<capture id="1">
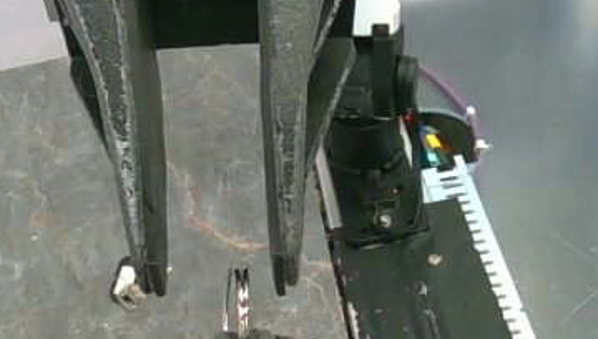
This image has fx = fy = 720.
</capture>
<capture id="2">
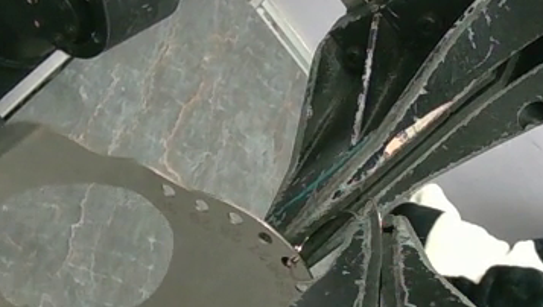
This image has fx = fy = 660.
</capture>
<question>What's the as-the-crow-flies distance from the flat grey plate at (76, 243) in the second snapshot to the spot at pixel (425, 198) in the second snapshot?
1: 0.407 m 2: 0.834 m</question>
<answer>1: 0.407 m</answer>
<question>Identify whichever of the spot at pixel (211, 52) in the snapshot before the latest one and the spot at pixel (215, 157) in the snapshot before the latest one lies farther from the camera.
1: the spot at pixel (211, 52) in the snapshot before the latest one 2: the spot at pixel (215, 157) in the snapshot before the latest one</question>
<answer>1: the spot at pixel (211, 52) in the snapshot before the latest one</answer>
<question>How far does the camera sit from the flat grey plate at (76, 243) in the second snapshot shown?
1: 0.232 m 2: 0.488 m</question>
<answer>2: 0.488 m</answer>
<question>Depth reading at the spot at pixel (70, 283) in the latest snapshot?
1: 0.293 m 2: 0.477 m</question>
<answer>2: 0.477 m</answer>
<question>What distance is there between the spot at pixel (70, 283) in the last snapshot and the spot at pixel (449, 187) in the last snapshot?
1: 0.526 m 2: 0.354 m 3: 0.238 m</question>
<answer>1: 0.526 m</answer>
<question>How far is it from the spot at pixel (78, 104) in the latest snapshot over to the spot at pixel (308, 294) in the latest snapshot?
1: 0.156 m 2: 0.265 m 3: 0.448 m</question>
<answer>3: 0.448 m</answer>
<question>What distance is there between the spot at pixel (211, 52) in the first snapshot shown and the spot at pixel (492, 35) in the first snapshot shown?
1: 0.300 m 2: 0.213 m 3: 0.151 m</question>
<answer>1: 0.300 m</answer>
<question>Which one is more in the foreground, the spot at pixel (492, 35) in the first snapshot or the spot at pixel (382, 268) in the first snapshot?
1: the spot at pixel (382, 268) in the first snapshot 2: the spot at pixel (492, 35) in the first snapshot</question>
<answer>1: the spot at pixel (382, 268) in the first snapshot</answer>
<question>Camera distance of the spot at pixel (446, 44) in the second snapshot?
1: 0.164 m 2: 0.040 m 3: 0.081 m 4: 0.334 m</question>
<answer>1: 0.164 m</answer>
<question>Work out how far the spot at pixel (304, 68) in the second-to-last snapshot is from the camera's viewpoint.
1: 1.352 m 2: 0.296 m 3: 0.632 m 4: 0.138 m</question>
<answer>4: 0.138 m</answer>
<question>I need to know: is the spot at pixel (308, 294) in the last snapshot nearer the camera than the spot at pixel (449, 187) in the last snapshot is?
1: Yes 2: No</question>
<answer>1: Yes</answer>
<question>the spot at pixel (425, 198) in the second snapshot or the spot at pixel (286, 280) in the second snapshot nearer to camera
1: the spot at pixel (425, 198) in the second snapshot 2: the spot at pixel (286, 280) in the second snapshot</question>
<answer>2: the spot at pixel (286, 280) in the second snapshot</answer>
